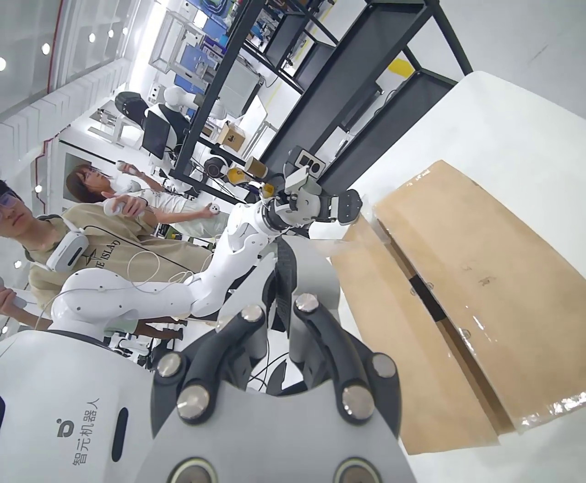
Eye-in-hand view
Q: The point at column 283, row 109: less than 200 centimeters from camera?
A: no
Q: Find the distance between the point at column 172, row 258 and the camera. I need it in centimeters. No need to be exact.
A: Roughly 89 centimeters.
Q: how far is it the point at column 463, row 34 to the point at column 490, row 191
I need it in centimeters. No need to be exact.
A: It's about 148 centimeters.
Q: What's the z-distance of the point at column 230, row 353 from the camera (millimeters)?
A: Around 71 millimeters.
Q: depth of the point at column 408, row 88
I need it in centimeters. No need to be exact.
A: Around 88 centimeters.
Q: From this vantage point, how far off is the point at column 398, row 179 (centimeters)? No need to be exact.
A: Estimated at 55 centimeters.
